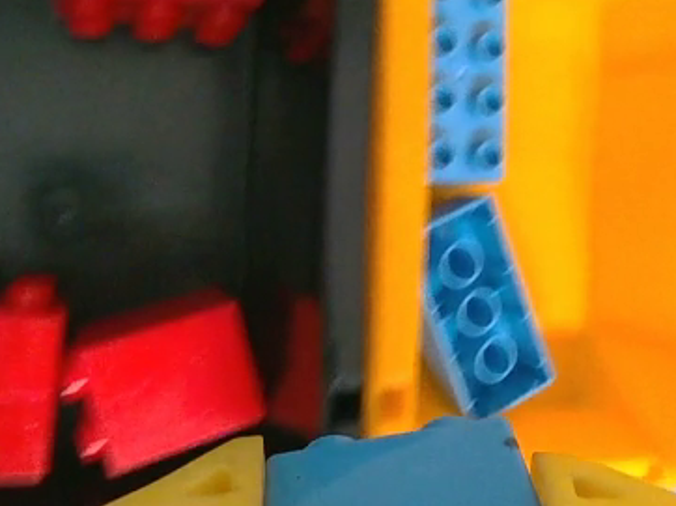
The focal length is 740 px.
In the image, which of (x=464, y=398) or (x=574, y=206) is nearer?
(x=464, y=398)

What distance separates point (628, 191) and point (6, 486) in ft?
0.644

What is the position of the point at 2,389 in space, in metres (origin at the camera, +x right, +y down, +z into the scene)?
(-0.075, 0.031, 0.173)

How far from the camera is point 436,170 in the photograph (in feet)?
0.684

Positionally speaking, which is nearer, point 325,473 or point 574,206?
point 325,473

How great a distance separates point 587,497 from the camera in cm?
7.8

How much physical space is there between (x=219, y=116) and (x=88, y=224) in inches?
1.83

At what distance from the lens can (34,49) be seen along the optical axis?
0.643ft

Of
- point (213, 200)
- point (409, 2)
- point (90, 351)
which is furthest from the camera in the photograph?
point (213, 200)

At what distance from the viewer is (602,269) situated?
9.71 inches

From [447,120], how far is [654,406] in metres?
0.111

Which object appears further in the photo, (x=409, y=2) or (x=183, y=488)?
(x=409, y=2)

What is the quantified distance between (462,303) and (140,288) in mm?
91

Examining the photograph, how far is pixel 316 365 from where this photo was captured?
15.4cm

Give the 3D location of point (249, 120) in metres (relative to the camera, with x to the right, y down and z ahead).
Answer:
(-0.025, -0.038, 0.214)

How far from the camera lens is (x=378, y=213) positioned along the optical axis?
0.148 meters

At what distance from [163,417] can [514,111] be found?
14.5 cm

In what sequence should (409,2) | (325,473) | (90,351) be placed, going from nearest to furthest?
(325,473) → (409,2) → (90,351)

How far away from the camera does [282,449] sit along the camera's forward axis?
0.582 feet

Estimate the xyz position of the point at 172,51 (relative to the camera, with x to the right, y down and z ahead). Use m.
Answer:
(-0.046, -0.056, 0.206)

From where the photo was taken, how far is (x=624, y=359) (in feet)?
0.780

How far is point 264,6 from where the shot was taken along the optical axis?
7.74 inches
